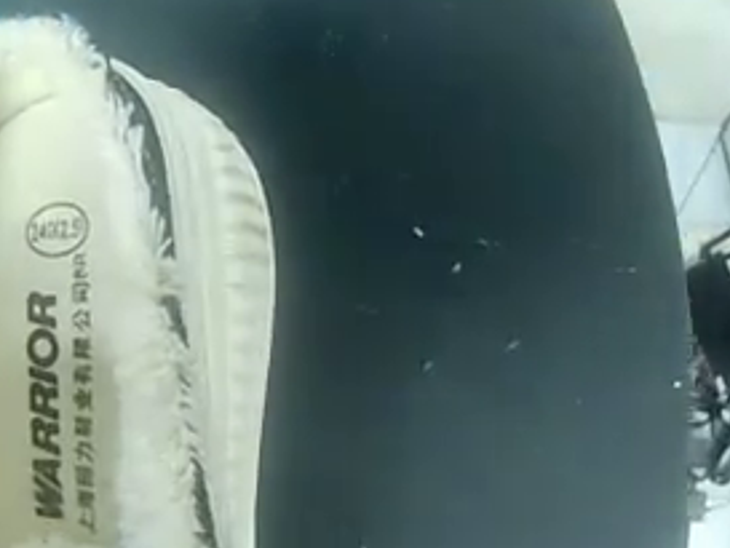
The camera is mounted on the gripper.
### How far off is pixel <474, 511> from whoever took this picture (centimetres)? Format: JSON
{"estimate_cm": 19.8}

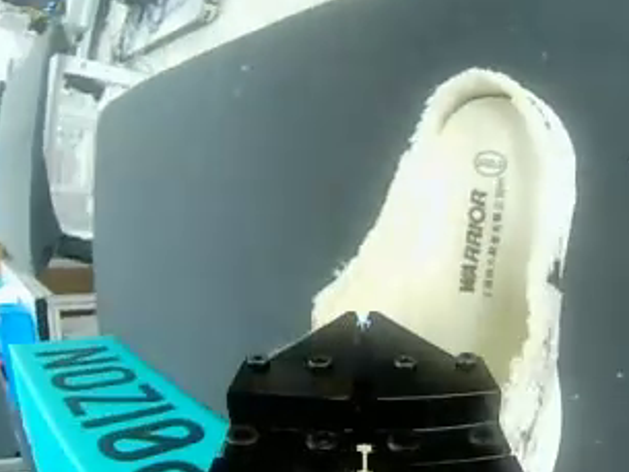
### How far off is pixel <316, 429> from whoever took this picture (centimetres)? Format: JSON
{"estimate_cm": 7.8}

